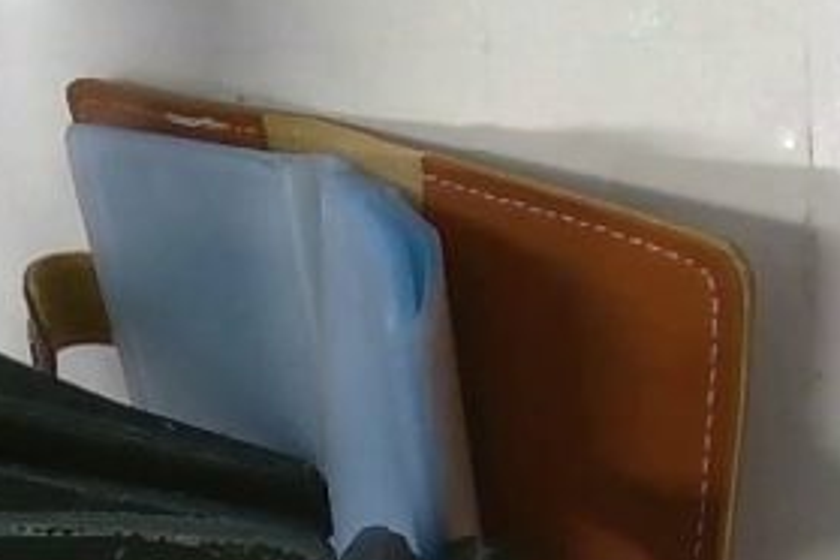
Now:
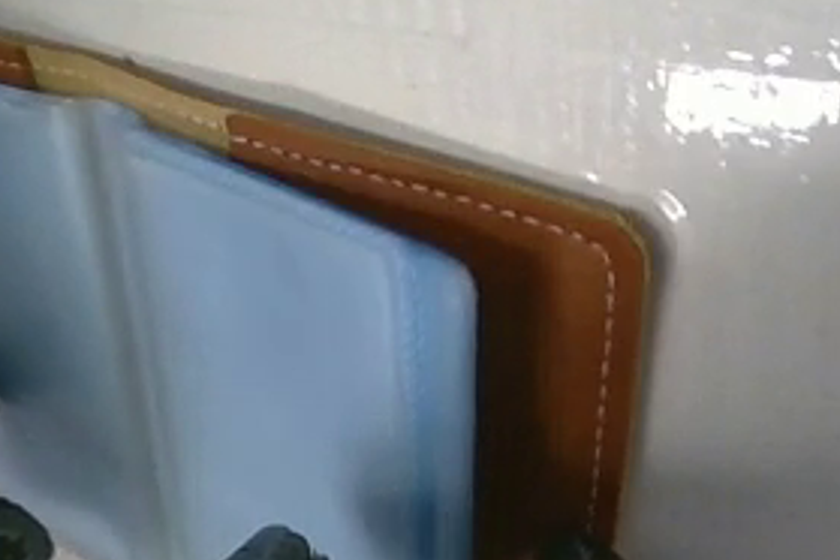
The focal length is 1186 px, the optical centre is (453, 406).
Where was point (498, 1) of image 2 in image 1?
[510, 17]
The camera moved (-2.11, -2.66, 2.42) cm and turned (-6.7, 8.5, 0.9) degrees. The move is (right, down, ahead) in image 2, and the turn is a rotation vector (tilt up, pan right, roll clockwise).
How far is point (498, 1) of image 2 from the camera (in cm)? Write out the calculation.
In image 1: (510, 17)
Lens distortion: small
With the camera's turn undone = (510, 17) rotated by (6.7, -8.5, -0.9) degrees = (324, -145)
Parallax in x = 324 - 498 = -174 px
Pixels from centre = 324 - 453 = -129 px
Depth = (focal length · move right - pixels from centre · move ahead) / parallax = (1186 · (-2.11) - (-129) · 2.42) / (-174) = (-2502.46 - (-312.18)) / (-174) = -2190.28 / (-174) = 12.6 cm
